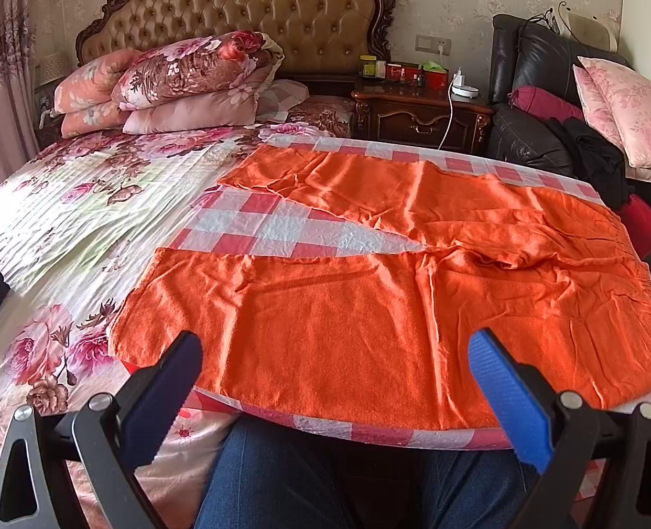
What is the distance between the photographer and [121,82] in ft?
3.458

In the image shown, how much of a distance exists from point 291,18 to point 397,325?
5.156 feet

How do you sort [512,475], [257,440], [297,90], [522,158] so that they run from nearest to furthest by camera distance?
1. [512,475]
2. [257,440]
3. [522,158]
4. [297,90]

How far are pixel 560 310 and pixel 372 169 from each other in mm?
424

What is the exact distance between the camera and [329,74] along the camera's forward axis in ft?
4.641

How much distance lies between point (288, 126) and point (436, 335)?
1.054 metres

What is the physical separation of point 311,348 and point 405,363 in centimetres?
9.8

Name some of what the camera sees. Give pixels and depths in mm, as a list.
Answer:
- red-and-white checked cloth (281,228): 482 mm

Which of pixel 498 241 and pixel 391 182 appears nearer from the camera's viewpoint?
pixel 498 241

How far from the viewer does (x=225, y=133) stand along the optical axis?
3.695 feet

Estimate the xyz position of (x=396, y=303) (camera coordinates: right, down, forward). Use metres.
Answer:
(0.081, 0.045, 0.365)

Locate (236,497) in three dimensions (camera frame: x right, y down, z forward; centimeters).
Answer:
(-10.1, 26.0, 28.4)

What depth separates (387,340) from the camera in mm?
333

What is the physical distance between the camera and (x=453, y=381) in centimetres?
28.9

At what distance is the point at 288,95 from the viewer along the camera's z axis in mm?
1335

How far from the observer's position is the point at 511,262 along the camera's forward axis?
375 millimetres

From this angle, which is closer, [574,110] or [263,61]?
[574,110]

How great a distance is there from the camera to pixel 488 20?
3.637ft
